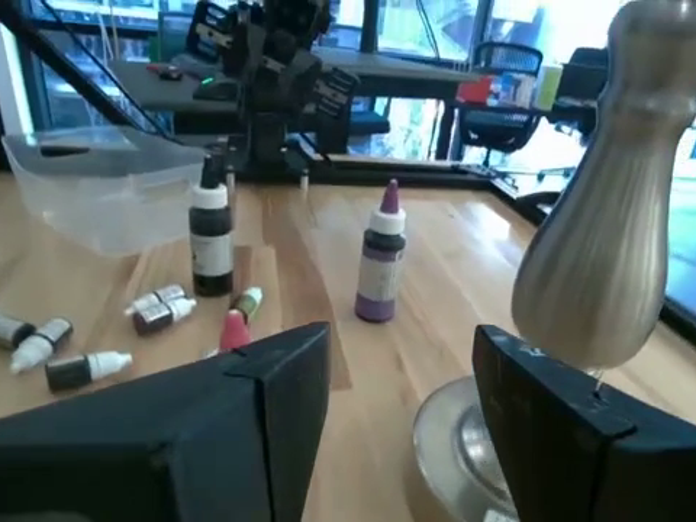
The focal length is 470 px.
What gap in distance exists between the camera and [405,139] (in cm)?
335.4

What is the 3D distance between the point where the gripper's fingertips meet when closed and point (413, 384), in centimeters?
24.4

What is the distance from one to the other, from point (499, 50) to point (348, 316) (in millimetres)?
3479

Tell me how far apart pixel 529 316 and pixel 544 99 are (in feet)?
8.038

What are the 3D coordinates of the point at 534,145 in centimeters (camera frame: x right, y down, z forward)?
(147.5, -91.1, 366.9)

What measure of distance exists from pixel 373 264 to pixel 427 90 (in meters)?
0.856

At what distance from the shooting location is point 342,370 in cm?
34.7

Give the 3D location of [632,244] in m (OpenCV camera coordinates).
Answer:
(0.108, -0.006, 0.173)

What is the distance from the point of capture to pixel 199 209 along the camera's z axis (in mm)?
380

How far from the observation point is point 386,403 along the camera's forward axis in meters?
0.320

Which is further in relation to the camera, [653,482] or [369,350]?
[369,350]

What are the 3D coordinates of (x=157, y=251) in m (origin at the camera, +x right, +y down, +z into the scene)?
(-0.193, -0.009, 0.483)

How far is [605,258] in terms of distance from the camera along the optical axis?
0.177 meters

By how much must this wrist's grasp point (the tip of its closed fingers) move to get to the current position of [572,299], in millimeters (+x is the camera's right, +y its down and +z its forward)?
(75, -4, 75)

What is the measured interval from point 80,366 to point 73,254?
201mm

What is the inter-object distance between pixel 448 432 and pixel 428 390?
3.08 inches

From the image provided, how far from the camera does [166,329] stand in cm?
37.0

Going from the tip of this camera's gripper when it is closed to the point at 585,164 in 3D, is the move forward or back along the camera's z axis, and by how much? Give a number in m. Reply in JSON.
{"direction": "forward", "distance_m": 0.073}

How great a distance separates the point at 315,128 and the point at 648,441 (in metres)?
1.044

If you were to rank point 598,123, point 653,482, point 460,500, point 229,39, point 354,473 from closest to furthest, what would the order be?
point 653,482, point 598,123, point 460,500, point 354,473, point 229,39

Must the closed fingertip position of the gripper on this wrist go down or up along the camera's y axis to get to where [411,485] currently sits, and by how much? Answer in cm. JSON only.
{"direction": "down", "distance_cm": 10.7}

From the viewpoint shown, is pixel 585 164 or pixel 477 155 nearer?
pixel 585 164

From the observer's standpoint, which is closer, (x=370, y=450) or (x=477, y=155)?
(x=370, y=450)

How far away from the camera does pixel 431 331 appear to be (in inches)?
15.83

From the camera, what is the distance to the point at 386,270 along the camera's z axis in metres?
0.382

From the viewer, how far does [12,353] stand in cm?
32.9

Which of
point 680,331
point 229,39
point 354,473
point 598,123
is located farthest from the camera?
point 229,39
